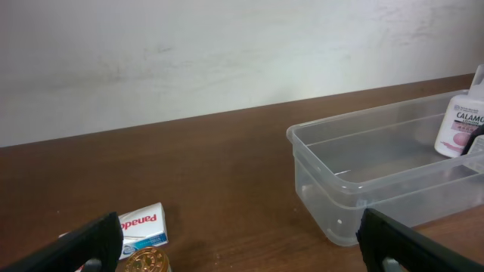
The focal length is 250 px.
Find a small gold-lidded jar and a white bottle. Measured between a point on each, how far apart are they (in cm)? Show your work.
Small gold-lidded jar: at (148, 260), depth ≈ 22.1 cm
White bottle: at (464, 113), depth ≈ 34.9 cm
Gap across the image ≈ 43.0 cm
Depth gap = 34.9 - 22.1 = 12.8 cm
Straight-line distance = sqrt(gap across the image^2 + depth gap^2) = sqrt(43.0^2 + 12.8^2) = 44.9 cm
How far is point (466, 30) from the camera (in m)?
0.665
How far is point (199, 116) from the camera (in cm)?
62.0
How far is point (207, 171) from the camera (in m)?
0.419
